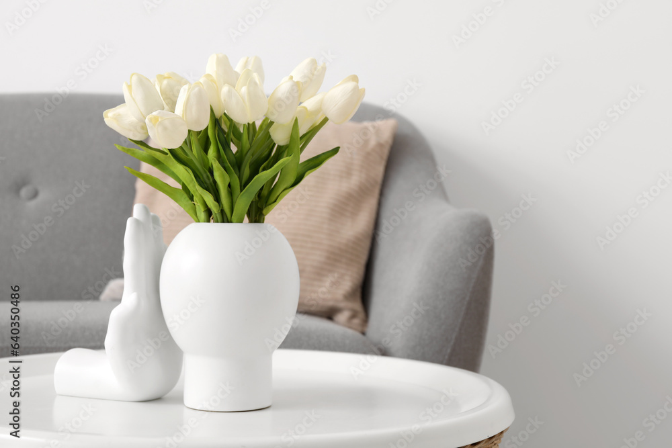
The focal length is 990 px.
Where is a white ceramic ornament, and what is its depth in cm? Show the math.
Position in the image: (129, 330)
Endpoints: (111, 399), (157, 216)
Size in the image = sqrt((157 - 111)^2 + (399 - 216)^2) = 189 px
Real size: about 20.4 cm
Distance from the camera = focal length * real size / size in the image = 990 * 20.4 / 189 = 106.9 cm
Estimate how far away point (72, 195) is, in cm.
205.2
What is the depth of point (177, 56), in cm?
225.4
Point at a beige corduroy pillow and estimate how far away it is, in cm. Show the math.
Position in the image: (318, 216)
Endpoints: (167, 242), (377, 206)
Size in the image = sqrt((377 - 167)^2 + (242 - 206)^2) = 213 px
Real size: about 40.7 cm
Distance from the camera = focal length * real size / size in the image = 990 * 40.7 / 213 = 189.2 cm
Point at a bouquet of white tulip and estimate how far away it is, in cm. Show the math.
Position in the image: (230, 134)
Endpoints: (117, 146), (353, 114)
Size in the image = sqrt((353 - 117)^2 + (146 - 114)^2) = 238 px
Real size: about 25.5 cm
Distance from the camera = focal length * real size / size in the image = 990 * 25.5 / 238 = 106.1 cm
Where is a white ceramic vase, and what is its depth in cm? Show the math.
Position in the image: (228, 310)
Endpoints: (226, 411), (231, 224)
Size in the image = sqrt((231 - 226)^2 + (411 - 224)^2) = 187 px
Real size: about 19.6 cm
Distance from the camera = focal length * real size / size in the image = 990 * 19.6 / 187 = 103.8 cm
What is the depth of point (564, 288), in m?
2.155
